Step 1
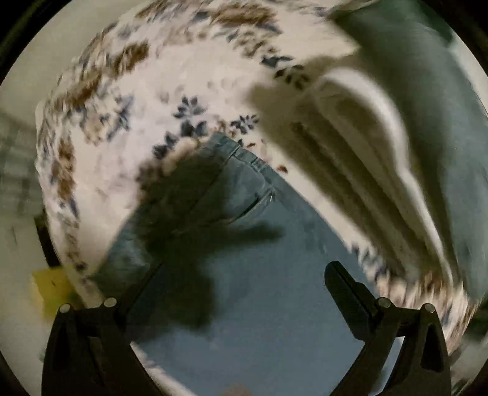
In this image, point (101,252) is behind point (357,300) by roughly 10.8 centimetres.
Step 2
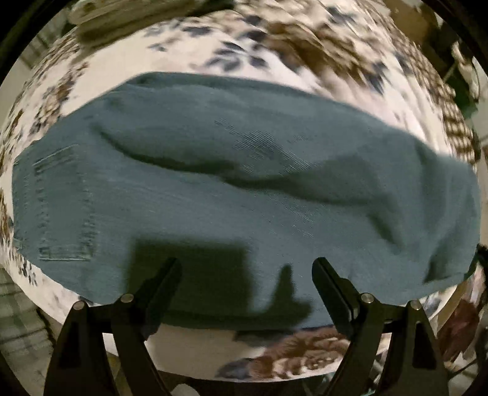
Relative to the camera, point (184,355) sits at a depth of 10.0 centimetres.
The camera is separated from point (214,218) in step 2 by 11.9 centimetres.
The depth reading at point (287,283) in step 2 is 11.2 centimetres.
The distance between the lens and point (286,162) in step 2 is 12.2 centimetres.
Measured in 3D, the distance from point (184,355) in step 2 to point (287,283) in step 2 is 9.6 centimetres.
